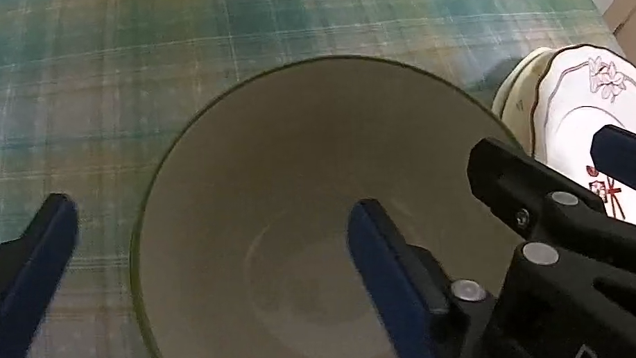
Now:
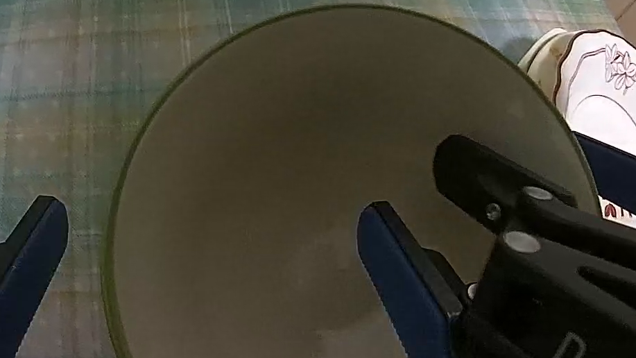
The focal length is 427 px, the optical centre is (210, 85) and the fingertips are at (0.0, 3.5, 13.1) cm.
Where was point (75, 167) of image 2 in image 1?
[105, 202]
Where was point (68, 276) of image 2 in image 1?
[100, 294]
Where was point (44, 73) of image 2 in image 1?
[74, 120]
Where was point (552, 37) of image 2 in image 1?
[535, 56]
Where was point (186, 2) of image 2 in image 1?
[196, 52]
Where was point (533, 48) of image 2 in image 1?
[517, 68]
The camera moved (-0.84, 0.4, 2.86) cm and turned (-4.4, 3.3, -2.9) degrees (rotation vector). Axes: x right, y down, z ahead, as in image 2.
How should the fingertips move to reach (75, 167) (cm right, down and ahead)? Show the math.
Match in image 1: (105, 202)
Lens distortion: small
With the camera's turn undone = (105, 202) rotated by (4.4, -3.3, 2.9) degrees = (76, 163)
Disparity in y = 163 - 167 = -4 px, too small to triangulate
Estimated depth ≈ 18.4 cm
Right of the camera ≈ -6.1 cm
Down from the camera ≈ 3.7 cm
Offset = (right, down, depth) - fingertips = (-6.1, 3.7, 18.4) - (0.0, 3.5, 13.1) = (-6.1, 0.2, 5.3) cm
If I closed now, would that point be between the fingertips? no
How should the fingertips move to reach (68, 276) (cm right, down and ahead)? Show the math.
Match in image 1: (100, 294)
Lens distortion: too large to triangulate
Estimated depth ≈ 16.1 cm
Right of the camera ≈ -6.0 cm
Down from the camera ≈ 8.1 cm
Offset = (right, down, depth) - fingertips = (-6.0, 8.1, 16.1) - (0.0, 3.5, 13.1) = (-6.0, 4.6, 3.0) cm
If I closed now, would that point be between the fingertips? no
